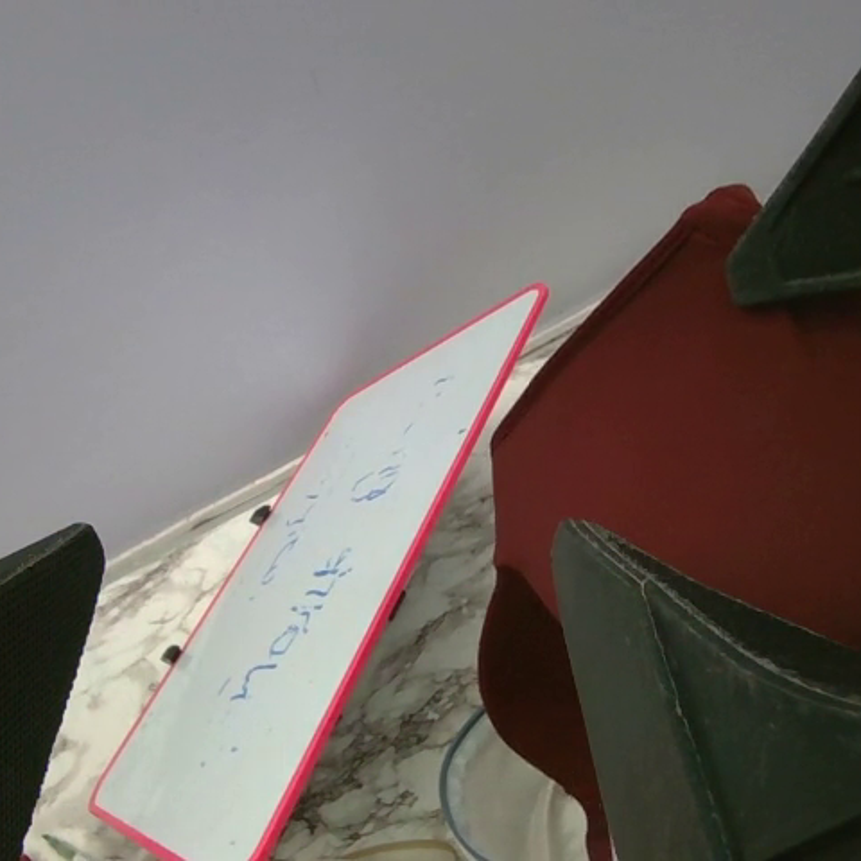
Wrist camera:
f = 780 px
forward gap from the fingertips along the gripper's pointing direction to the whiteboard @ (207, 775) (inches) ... 2.1
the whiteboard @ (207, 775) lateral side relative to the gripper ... left
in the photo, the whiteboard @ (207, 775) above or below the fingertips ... below
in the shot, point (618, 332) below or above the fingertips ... above
